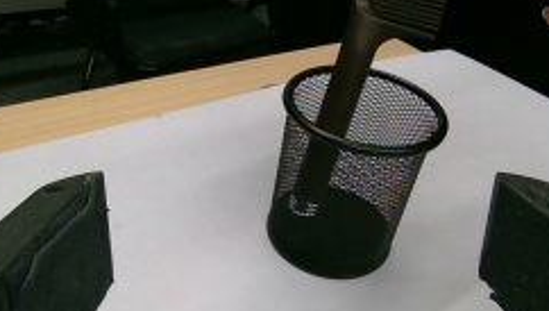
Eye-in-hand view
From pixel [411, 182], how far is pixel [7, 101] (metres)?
About 1.589 meters.

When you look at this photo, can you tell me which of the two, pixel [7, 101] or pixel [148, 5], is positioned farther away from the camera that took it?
Pixel [7, 101].

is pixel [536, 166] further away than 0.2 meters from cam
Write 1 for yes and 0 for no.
1

